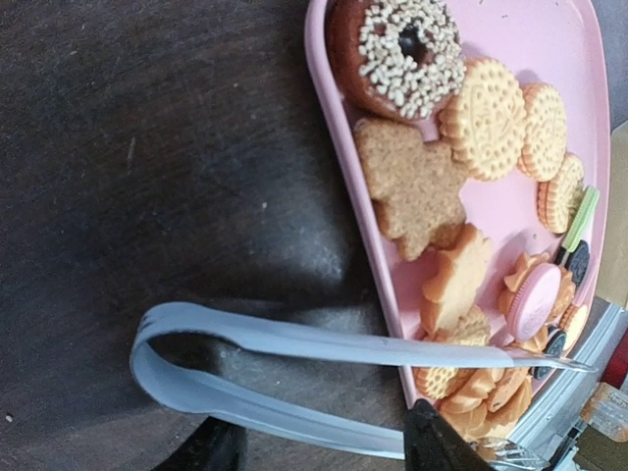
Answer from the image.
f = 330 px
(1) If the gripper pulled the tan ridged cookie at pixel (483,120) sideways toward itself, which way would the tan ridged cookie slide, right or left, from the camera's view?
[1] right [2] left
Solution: 2
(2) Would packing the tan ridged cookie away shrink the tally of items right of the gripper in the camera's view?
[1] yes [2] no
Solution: 1
